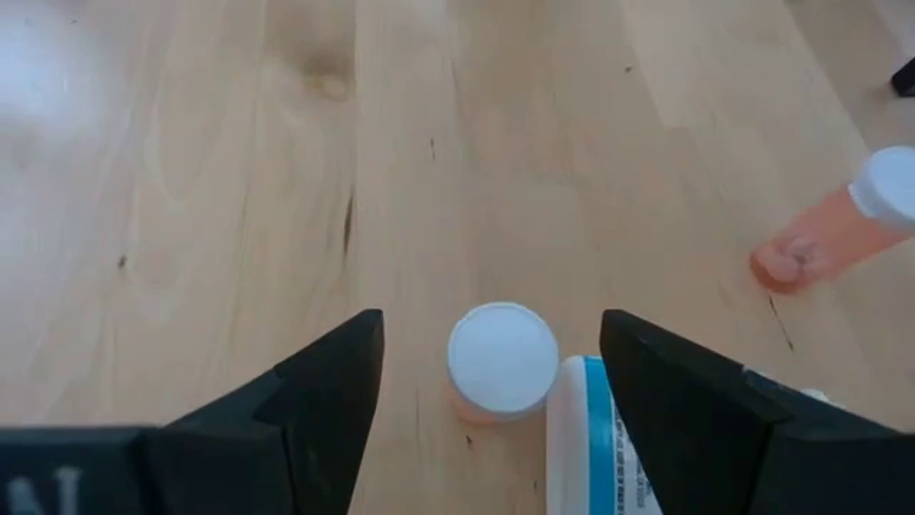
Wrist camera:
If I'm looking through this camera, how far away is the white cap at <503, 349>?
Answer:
Depth: 10.7 centimeters.
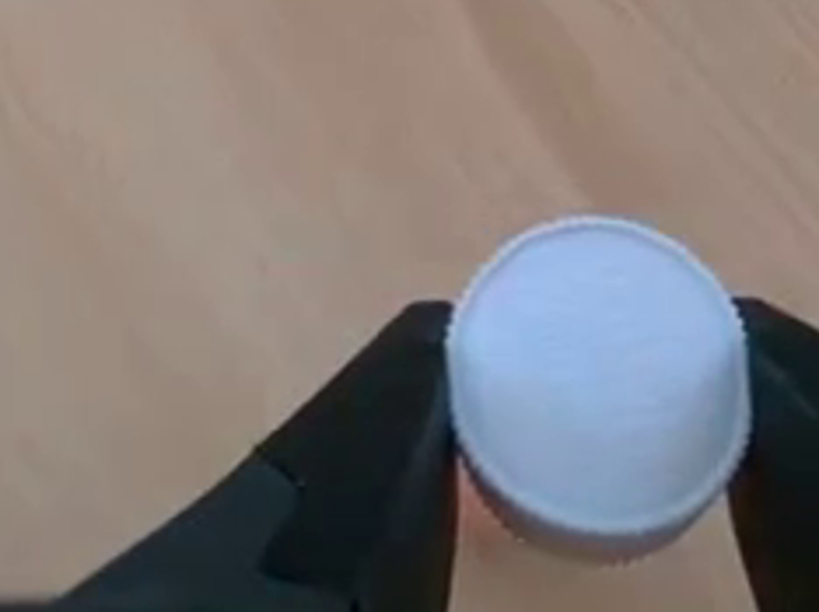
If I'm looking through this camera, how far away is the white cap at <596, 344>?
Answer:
Depth: 9.1 centimeters.
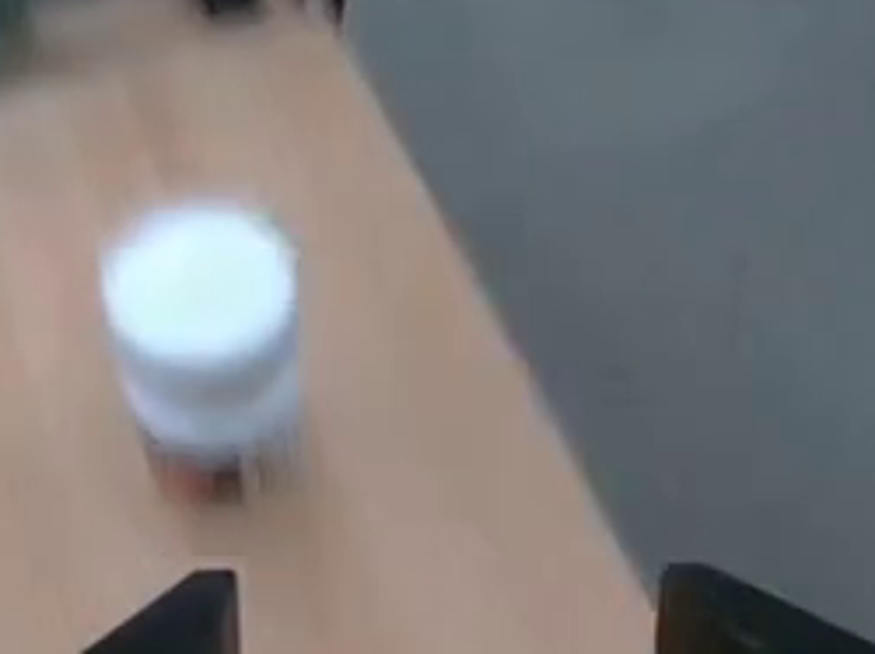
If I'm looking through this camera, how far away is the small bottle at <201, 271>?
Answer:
Depth: 19.7 centimeters.
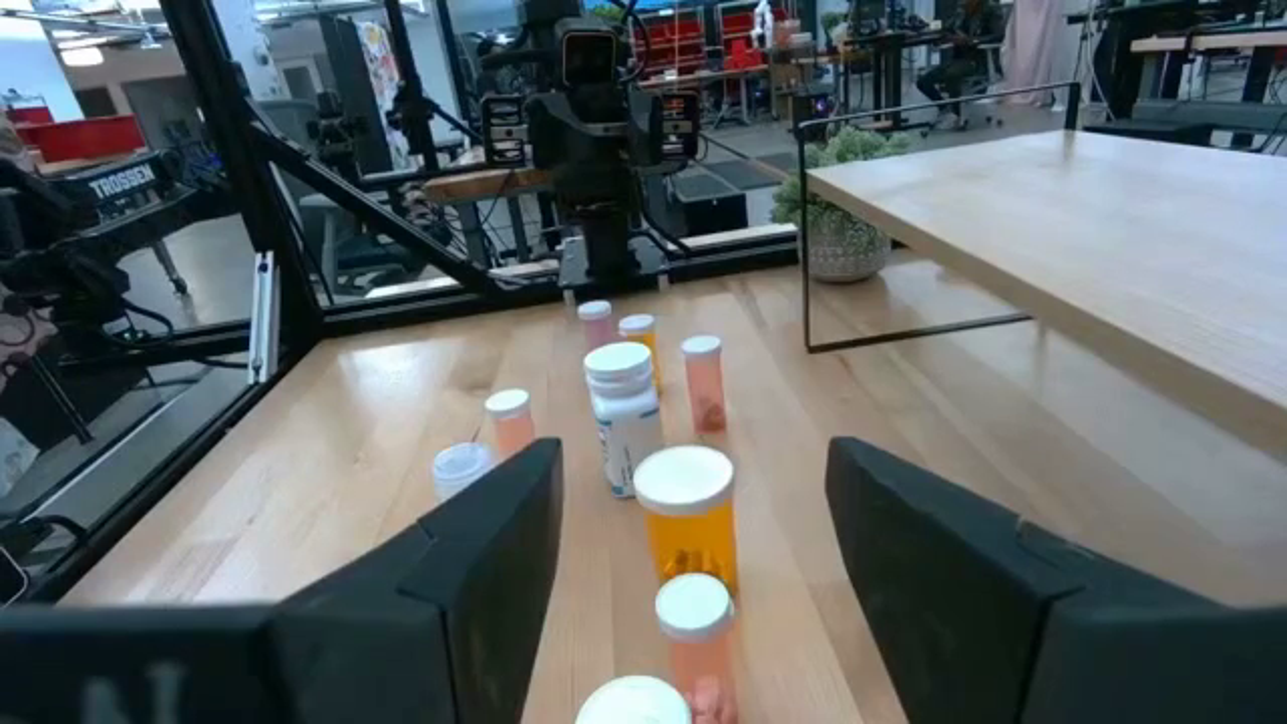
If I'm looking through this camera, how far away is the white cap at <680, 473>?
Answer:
Depth: 29.3 centimeters.
